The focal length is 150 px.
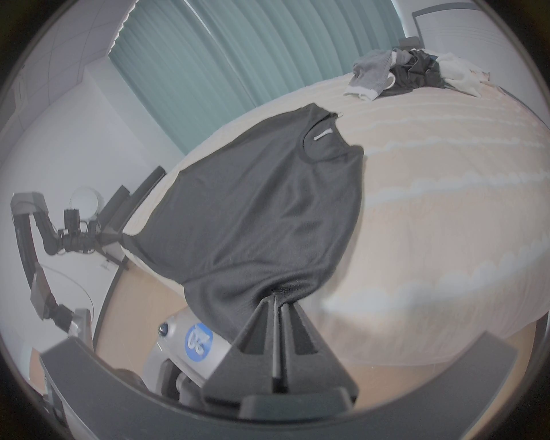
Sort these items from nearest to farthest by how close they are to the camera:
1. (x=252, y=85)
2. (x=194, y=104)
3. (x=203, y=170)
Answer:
1. (x=203, y=170)
2. (x=252, y=85)
3. (x=194, y=104)

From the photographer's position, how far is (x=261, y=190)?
17.1cm

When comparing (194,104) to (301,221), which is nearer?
(301,221)

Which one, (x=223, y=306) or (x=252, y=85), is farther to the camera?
(x=252, y=85)

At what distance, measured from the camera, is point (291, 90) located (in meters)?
1.231

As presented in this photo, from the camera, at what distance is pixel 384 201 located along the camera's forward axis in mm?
101

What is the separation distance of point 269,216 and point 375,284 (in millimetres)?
109

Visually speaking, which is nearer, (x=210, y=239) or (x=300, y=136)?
(x=210, y=239)

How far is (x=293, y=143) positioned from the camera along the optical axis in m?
0.237

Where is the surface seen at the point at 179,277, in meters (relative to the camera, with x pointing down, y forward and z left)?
(0.075, 0.166, 0.123)

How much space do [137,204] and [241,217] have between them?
2.529 m

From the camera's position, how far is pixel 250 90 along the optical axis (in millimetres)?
1298

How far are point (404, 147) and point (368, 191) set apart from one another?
0.287ft

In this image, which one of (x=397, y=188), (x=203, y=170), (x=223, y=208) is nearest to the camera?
(x=397, y=188)

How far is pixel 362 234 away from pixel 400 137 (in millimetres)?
155

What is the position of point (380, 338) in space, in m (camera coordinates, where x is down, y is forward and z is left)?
(0.070, 0.061, -0.062)

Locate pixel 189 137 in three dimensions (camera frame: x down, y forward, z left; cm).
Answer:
(-131.2, 199.9, 136.4)

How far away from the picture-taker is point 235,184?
0.773 feet

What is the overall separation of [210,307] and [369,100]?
18.35 inches

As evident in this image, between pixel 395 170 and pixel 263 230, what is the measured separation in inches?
5.54

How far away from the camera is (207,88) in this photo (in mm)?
1304

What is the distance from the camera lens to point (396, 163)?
0.117 meters

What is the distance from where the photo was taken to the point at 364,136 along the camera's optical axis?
0.554 ft
